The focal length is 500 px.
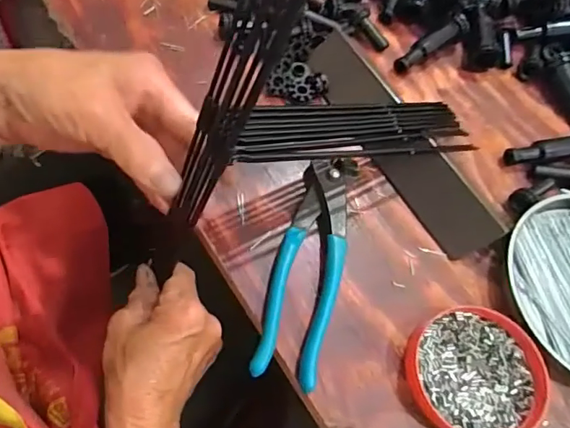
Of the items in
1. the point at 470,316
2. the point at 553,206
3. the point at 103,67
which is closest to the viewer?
the point at 103,67

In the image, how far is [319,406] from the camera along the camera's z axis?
1.020 ft

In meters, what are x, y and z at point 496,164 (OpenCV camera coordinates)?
(0.154, -0.036, 0.420)

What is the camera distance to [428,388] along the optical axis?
329mm

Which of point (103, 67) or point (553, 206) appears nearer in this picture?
point (103, 67)

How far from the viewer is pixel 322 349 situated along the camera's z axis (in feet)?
1.077

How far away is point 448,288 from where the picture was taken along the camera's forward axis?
0.365 metres

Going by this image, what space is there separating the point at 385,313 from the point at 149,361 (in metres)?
0.159

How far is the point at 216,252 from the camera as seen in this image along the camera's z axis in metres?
0.335

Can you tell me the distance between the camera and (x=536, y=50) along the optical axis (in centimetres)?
46.7

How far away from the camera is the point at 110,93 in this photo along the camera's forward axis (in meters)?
0.265

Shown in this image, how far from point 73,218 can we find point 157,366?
325 mm

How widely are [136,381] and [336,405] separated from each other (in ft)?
0.408

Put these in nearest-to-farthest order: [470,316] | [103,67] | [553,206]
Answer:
[103,67]
[470,316]
[553,206]

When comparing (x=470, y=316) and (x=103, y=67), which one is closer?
(x=103, y=67)

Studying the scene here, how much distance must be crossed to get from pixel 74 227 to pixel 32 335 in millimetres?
140

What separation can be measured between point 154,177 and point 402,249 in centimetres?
18.9

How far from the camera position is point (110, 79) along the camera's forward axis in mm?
269

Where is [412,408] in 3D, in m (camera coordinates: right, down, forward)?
(0.075, 0.122, 0.326)

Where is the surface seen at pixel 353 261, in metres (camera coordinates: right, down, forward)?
(0.043, 0.034, 0.360)

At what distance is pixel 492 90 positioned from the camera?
45.0 centimetres

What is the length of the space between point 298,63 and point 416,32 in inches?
4.69
